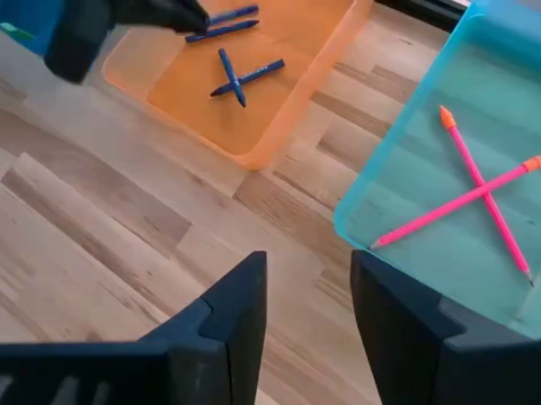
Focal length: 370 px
From the camera's view, the space between the pink pencil located at column 448, row 118 and the salmon-pink pencil located at column 535, row 162 lies on which side of the pink pencil located at column 448, row 118, left or right? right
To help someone find the salmon-pink pencil located at column 535, row 162, should I tell them to look left of the pink pencil located at column 448, row 118 in the image? no
